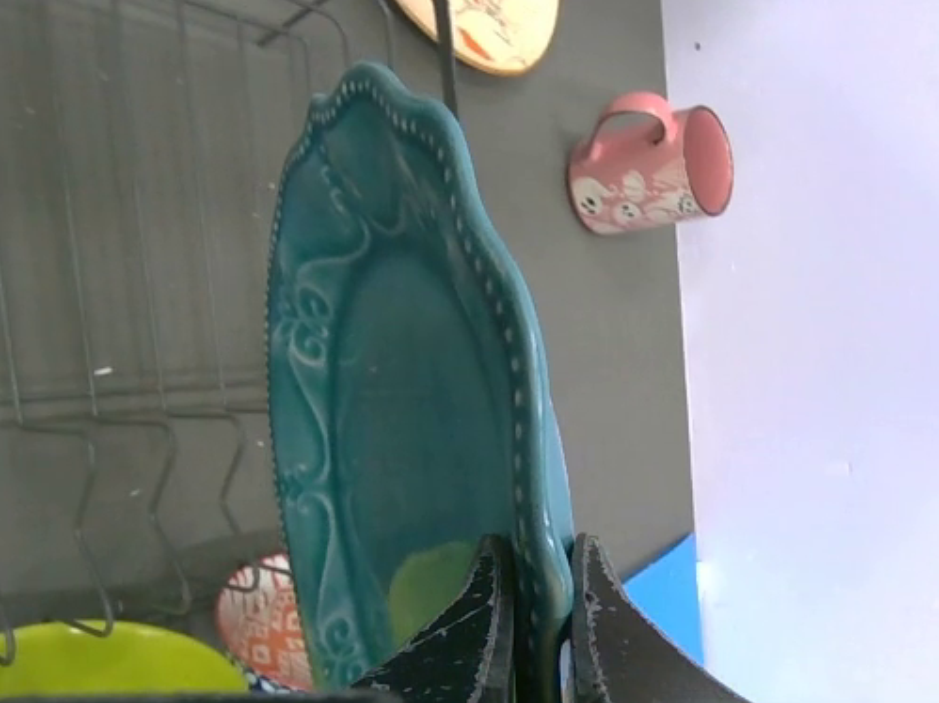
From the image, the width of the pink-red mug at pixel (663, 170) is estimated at 13.6 cm.
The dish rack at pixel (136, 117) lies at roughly 36.4 cm from the camera.
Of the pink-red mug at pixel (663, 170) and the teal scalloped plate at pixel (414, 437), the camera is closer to the teal scalloped plate.
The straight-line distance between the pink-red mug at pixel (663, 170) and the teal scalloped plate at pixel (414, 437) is 45.0 cm.
